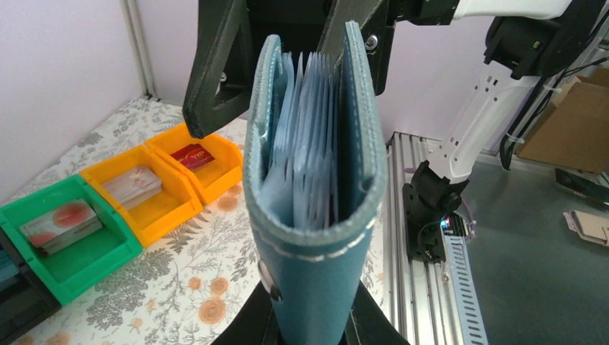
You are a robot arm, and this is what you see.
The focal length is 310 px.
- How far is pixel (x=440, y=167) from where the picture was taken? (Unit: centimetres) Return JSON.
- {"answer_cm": 53.0}
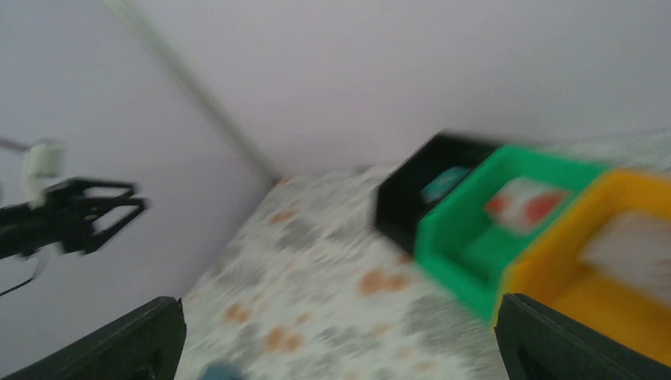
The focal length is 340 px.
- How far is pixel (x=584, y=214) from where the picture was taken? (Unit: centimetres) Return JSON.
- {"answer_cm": 29.7}
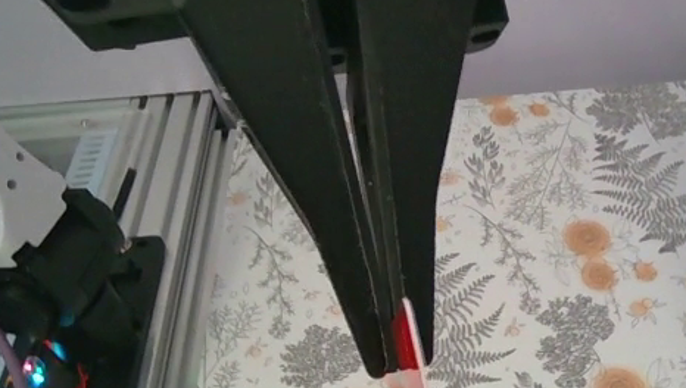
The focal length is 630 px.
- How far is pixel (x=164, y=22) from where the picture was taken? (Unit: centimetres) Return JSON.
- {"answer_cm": 13.6}
